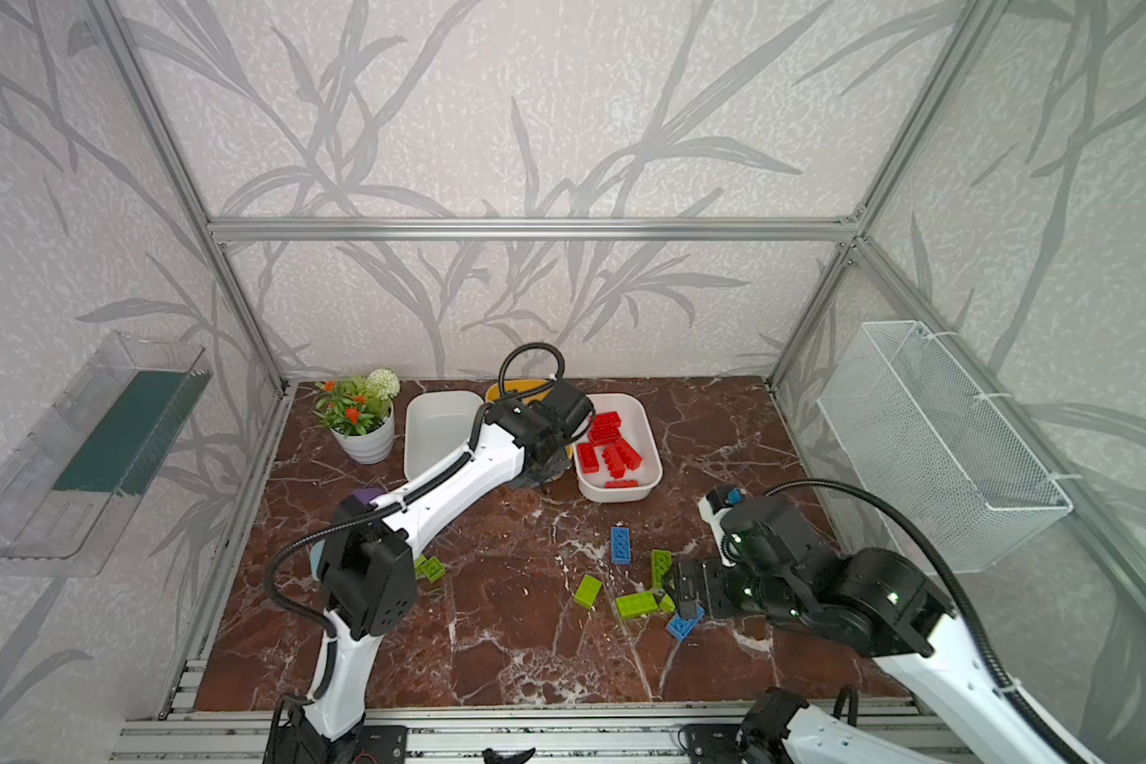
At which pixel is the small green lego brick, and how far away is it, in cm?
(586, 593), 89.5 cm
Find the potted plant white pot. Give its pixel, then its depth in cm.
(359, 411), 97.6 cm
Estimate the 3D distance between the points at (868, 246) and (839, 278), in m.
0.09
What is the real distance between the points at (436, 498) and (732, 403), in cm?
88.9
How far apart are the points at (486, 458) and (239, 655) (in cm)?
59.3
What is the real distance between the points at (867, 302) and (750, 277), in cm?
21.1
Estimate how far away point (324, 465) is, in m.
1.09
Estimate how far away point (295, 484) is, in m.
1.06
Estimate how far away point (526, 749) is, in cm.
75.9
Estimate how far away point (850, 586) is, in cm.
44.3
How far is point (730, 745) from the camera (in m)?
0.75
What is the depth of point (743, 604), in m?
0.57
